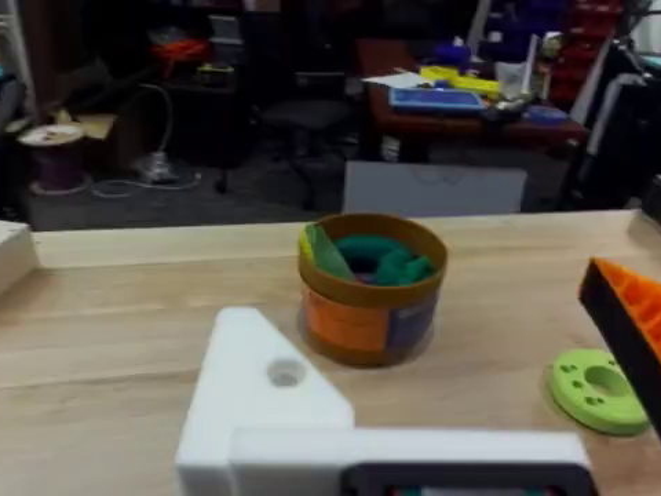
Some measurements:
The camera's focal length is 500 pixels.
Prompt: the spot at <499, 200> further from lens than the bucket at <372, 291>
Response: yes

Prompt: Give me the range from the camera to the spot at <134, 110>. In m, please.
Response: 3.117 meters

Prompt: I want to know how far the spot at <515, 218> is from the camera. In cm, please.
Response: 75.0 centimeters

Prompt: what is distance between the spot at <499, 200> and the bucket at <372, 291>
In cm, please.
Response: 144.4 centimeters

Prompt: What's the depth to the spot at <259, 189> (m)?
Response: 2.950 meters

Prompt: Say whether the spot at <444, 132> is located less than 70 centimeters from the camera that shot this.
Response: no

